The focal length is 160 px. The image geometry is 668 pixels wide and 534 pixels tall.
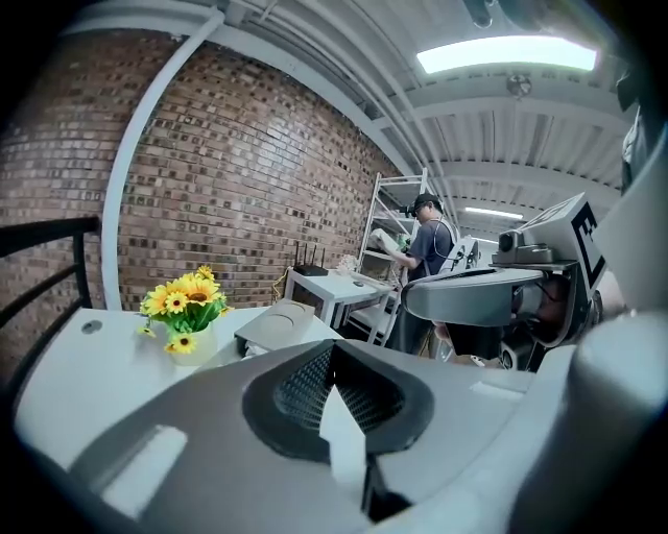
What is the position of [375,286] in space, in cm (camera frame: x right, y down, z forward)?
(36.5, 18.5, 136.3)

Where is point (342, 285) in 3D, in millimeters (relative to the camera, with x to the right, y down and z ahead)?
(65, 146, 1151)

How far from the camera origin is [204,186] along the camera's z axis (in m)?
0.74

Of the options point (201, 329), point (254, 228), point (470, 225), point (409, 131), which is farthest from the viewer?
point (470, 225)

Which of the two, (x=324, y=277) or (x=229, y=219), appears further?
(x=324, y=277)

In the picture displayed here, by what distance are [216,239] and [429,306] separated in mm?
1165

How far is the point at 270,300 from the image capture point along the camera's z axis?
1.28 metres

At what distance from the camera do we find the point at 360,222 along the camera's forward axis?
1.80 metres

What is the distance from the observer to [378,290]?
1.27m

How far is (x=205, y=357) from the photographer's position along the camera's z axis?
241 millimetres

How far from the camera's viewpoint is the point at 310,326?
1.657 ft

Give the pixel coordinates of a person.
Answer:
[428,241]

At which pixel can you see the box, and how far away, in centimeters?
(276, 324), 35.9 centimeters

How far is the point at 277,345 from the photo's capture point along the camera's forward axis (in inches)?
11.30

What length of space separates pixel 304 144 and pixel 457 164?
8.912 ft

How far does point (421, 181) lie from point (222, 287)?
6.622 feet

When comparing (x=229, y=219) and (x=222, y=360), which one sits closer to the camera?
(x=222, y=360)

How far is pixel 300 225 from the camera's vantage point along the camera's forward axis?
1.29 metres

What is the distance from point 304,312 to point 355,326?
173.9cm
